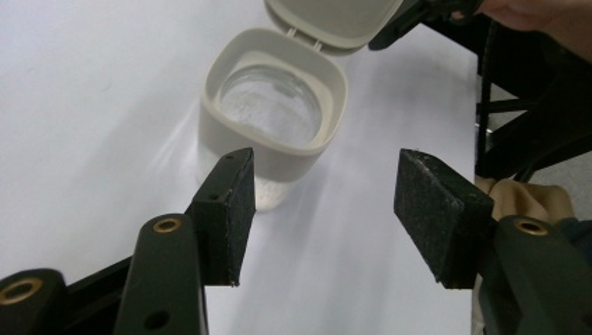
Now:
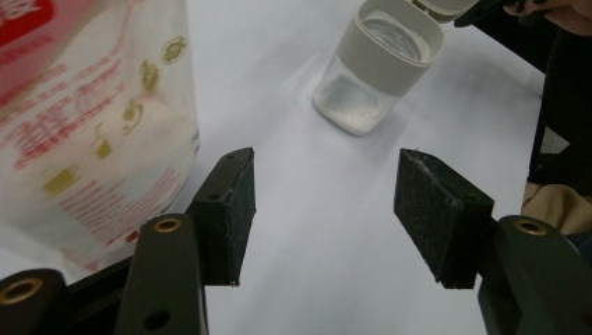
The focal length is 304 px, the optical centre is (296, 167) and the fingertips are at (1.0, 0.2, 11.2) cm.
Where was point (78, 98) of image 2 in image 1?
out of view
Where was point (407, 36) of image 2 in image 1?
[299, 80]
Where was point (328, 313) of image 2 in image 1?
out of view
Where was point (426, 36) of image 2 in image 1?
[324, 78]
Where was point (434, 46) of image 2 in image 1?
[337, 91]
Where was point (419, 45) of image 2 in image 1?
[317, 92]
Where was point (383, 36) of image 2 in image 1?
[269, 79]
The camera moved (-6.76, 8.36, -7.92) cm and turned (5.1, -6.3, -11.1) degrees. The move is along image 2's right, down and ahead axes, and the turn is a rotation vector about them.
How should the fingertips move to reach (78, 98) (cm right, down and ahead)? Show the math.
In image 1: out of view, so can't triangulate
Depth: about 11.3 cm
Right of the camera = (x - centre x) * depth / focal length = (78 - 296) * 11.3 / 304 = -8.1 cm
Down from the camera = (y - centre y) * depth / focal length = (98 - 167) * 11.3 / 304 = -2.6 cm
From the fingertips = (right, down, depth) - fingertips = (-8.1, -2.6, 11.3) - (1.0, 0.2, 11.2) = (-9.1, -2.8, 0.1) cm
Between the fingers? no
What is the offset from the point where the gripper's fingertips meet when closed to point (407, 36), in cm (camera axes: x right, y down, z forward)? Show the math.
In image 1: (299, 80)
Lens distortion: small
Without the rotation = (299, 80) rotated by (-5.1, 6.3, 11.1) degrees = (346, 113)
Disparity in y = 113 - 36 = 77 px
Pixels from centre = 113 - 167 = -54 px
Depth = (focal length * move down - pixels from centre * move ahead) / disparity = (304 * 8.36 - (-54) * (-7.92)) / 77 = (2541.44 - 427.68) / 77 = 2113.76 / 77 = 27.5 cm
Right of the camera = (x - centre x) * depth / focal length = (407 - 296) * 27.5 / 304 = 10.0 cm
Down from the camera = (y - centre y) * depth / focal length = (36 - 167) * 27.5 / 304 = -11.9 cm
From the fingertips = (right, down, depth) - fingertips = (10.0, -11.9, 27.5) - (1.0, 0.2, 11.2) = (9.0, -12.1, 16.3) cm
Between the fingers? no
